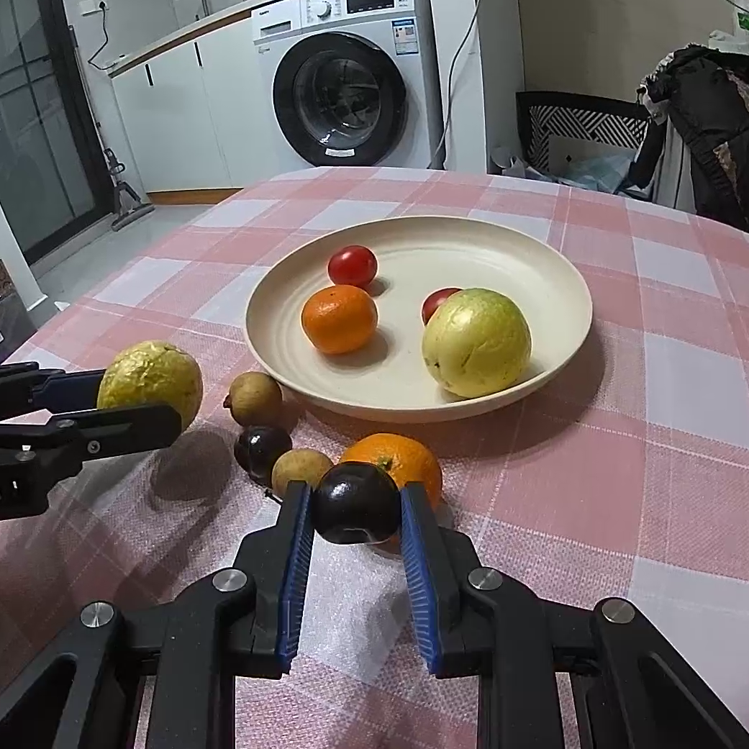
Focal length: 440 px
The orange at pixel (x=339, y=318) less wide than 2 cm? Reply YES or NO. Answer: NO.
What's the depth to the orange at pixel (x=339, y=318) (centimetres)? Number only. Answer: 21.9
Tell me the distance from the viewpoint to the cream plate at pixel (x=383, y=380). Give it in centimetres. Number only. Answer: 22.0
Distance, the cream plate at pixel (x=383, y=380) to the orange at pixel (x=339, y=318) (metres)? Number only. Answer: 0.038
